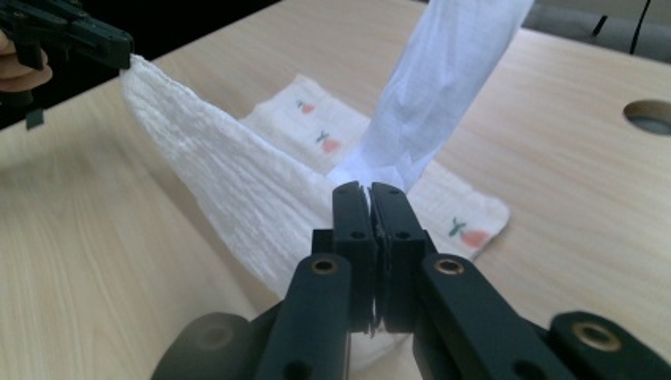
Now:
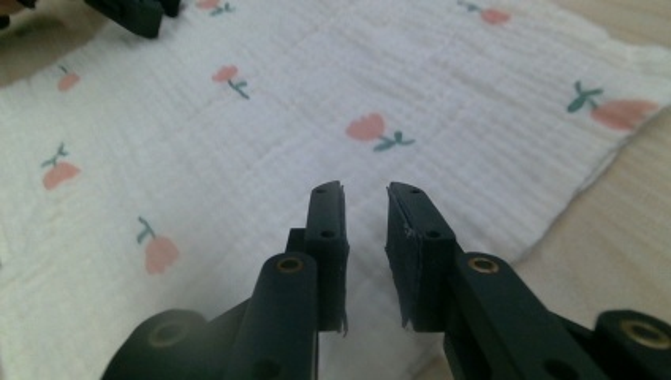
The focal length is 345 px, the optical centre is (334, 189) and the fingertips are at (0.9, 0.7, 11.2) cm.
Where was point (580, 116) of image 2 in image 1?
[454, 239]
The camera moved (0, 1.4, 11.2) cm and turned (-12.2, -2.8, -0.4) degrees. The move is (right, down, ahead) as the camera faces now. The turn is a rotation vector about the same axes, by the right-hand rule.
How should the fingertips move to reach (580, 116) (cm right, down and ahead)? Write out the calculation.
Match in image 1: (454, 239)
Lens distortion: small
With the camera's turn undone = (454, 239) rotated by (12.2, 2.8, 0.4) degrees = (472, 166)
Shift in x = 472 - 580 = -108 px
Pixels from centre = 472 - 334 = 138 px
Depth = (focal length * move right - pixels from centre * move ahead) / shift = (345 * 0 - 138 * 11.2) / (-108) = (0 - 1545.6) / (-108) = -1545.6 / (-108) = 14.3 cm
Right of the camera = (x - centre x) * depth / focal length = (580 - 334) * 14.3 / 345 = 10.2 cm
Down from the camera = (y - centre y) * depth / focal length = (116 - 189) * 14.3 / 345 = -3.0 cm
Offset = (right, down, depth) - fingertips = (10.2, -3.0, 14.3) - (0.9, 0.7, 11.2) = (9.3, -3.7, 3.1) cm
Would the fingertips close on that exact spot? no
